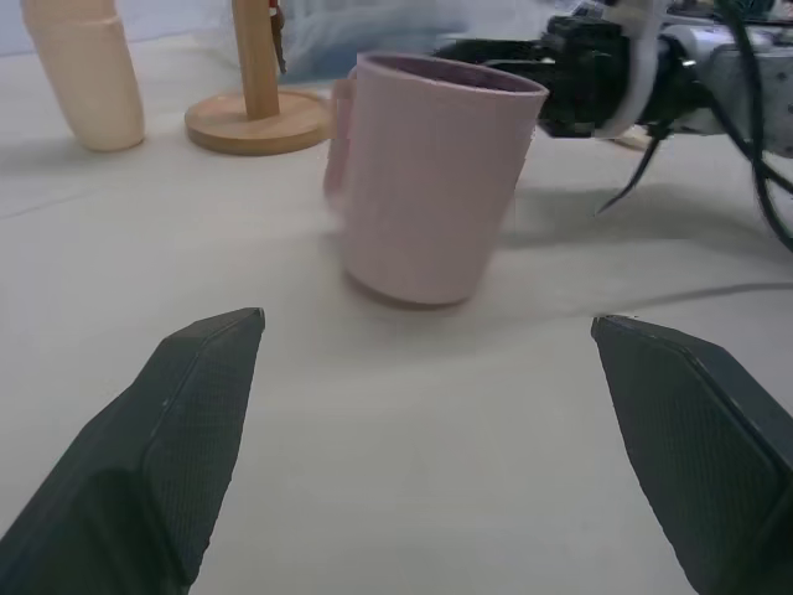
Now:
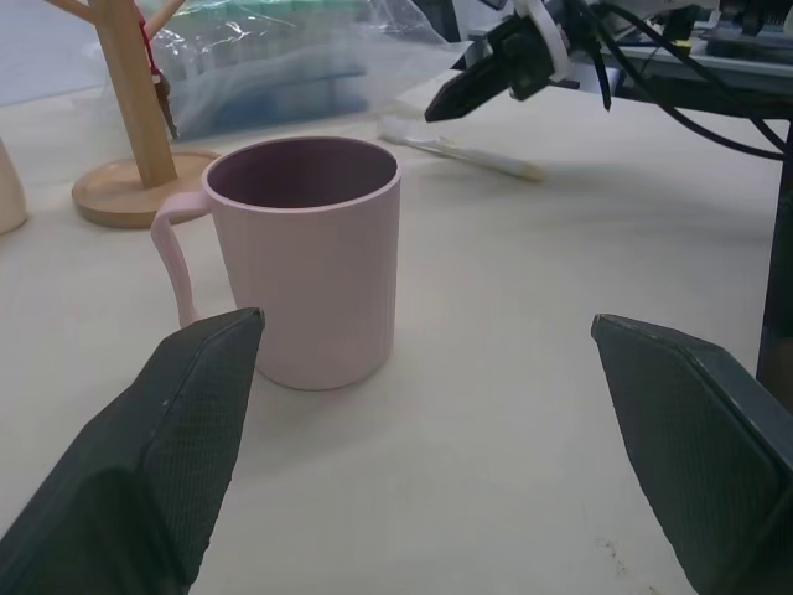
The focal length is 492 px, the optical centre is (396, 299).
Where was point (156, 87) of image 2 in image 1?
[272, 19]
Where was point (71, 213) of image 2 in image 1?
[182, 137]
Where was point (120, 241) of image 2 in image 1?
[225, 165]
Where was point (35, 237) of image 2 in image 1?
[151, 154]
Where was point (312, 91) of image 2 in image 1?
[414, 43]
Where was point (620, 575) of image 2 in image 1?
hidden
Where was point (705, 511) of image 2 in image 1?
on the gripper
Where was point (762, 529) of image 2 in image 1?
on the gripper
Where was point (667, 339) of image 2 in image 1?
on the gripper
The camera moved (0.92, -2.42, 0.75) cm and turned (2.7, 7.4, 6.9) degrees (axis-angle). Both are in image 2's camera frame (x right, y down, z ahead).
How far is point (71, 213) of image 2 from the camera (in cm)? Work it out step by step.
Match in image 1: (182, 137)
Lens distortion: small
Corrected for the turn = (182, 137) rotated by (-2.7, -7.4, -6.9) degrees = (87, 184)
Parallax in y = 184 - 213 = -29 px
Pixels from centre = 184 - 299 = -115 px
Depth = (focal length · move down - pixels from centre · move ahead) / parallax = (492 · (-2.42) - (-115) · 0.75) / (-29) = (-1190.64 - (-86.25)) / (-29) = -1104.39 / (-29) = 38.1 cm
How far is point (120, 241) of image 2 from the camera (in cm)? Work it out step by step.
Match in image 1: (225, 165)
Lens distortion: small
Corrected for the turn = (225, 165) rotated by (-2.7, -7.4, -6.9) degrees = (138, 209)
Parallax in y = 209 - 241 = -32 px
Pixels from centre = 209 - 299 = -90 px
Depth = (focal length · move down - pixels from centre · move ahead) / parallax = (492 · (-2.42) - (-90) · 0.75) / (-32) = (-1190.64 - (-67.5)) / (-32) = -1123.14 / (-32) = 35.1 cm
